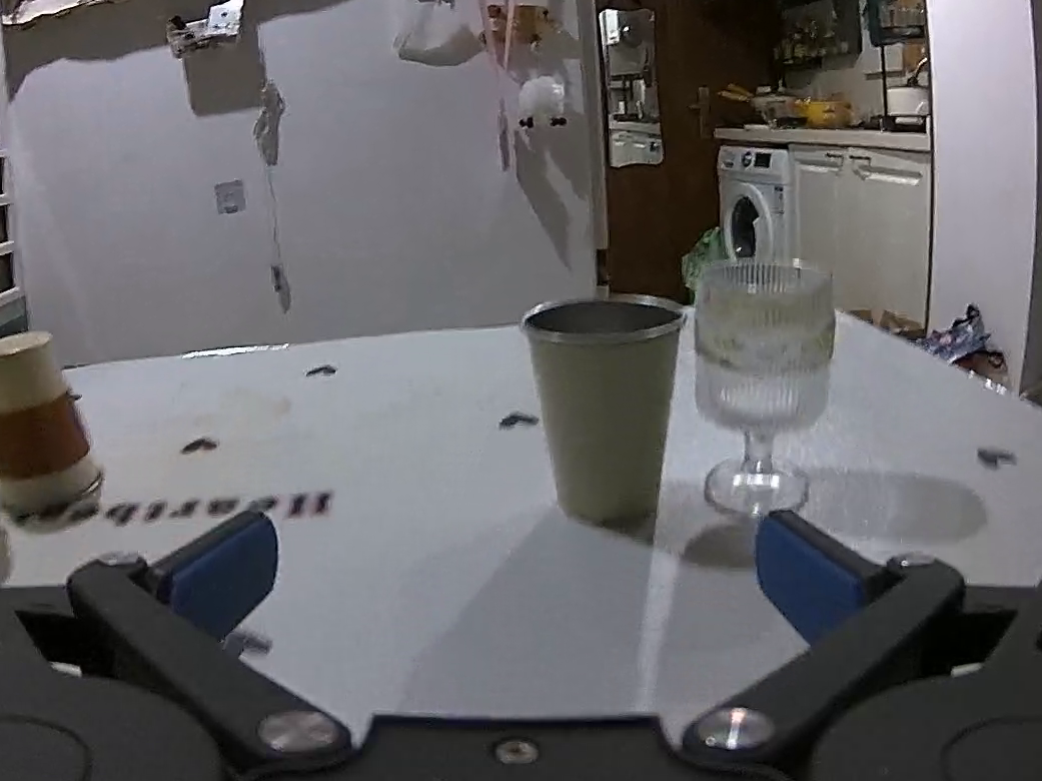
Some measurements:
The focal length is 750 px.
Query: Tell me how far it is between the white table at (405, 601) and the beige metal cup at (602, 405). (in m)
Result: about 0.132 meters
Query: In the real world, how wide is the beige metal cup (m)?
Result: about 0.066 meters
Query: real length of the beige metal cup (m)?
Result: about 0.120 meters
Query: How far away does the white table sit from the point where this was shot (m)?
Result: about 0.323 meters
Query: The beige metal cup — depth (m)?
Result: about 0.358 meters
